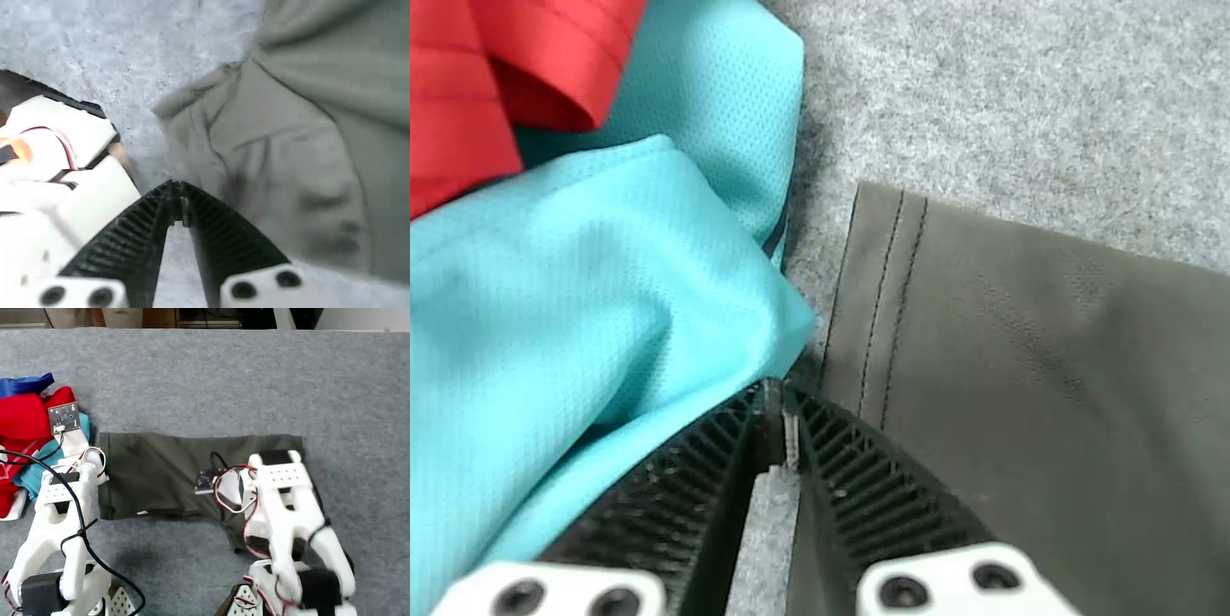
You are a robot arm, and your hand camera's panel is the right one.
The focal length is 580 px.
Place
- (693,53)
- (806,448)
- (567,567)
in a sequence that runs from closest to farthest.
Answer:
(567,567)
(806,448)
(693,53)

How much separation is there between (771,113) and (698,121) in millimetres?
18

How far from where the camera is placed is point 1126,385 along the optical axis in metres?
0.156

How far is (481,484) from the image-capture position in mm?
108

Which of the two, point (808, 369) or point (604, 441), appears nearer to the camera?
point (604, 441)

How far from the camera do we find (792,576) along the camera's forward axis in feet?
0.499

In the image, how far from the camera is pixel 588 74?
0.363 feet

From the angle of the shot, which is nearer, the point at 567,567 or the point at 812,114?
the point at 567,567

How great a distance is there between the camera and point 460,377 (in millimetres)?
110

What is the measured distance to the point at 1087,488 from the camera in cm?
15.2

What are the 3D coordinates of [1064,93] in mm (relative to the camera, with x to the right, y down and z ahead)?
(77, -61, 174)

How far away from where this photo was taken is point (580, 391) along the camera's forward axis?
0.389 feet

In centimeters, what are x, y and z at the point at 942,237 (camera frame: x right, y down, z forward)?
(3.9, -1.8, 16.5)

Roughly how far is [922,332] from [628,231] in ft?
0.270

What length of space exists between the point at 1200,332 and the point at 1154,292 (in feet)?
0.050

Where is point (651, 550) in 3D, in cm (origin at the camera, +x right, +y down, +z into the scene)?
(-2.1, 3.4, 8.0)

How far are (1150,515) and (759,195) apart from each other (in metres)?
0.130

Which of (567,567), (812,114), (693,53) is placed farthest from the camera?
(812,114)

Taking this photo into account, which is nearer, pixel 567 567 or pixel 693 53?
pixel 567 567

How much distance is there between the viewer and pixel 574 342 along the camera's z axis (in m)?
0.119

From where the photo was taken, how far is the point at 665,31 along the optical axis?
13.7 cm

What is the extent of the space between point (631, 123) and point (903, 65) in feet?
0.282

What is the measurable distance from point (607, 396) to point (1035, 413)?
108 mm
